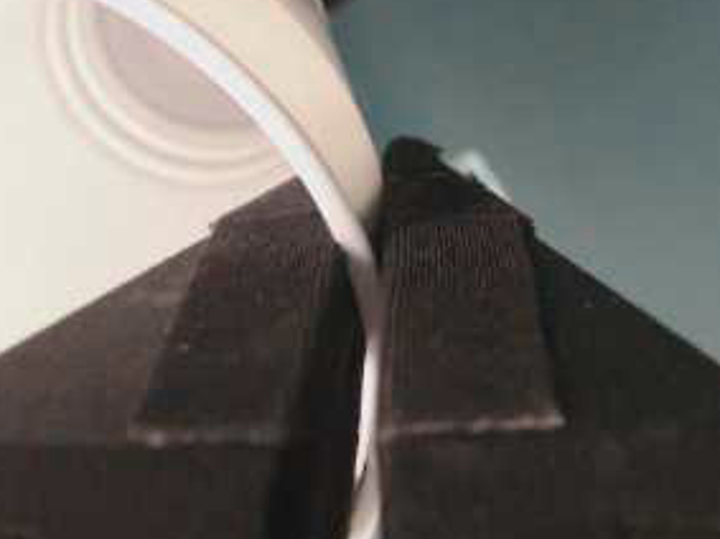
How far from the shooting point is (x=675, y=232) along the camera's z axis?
1.128 feet

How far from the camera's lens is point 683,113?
33.3cm

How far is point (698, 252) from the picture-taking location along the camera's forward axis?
1.131 feet

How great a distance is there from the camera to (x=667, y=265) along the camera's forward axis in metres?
0.35

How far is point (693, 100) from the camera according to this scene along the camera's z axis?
13.06 inches

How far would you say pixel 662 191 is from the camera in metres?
0.34

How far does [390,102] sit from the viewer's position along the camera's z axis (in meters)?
0.34

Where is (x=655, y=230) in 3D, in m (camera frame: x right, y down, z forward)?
(0.062, -0.008, 0.344)

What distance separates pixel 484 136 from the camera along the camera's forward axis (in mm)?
343

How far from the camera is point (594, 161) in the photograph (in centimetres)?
34.1
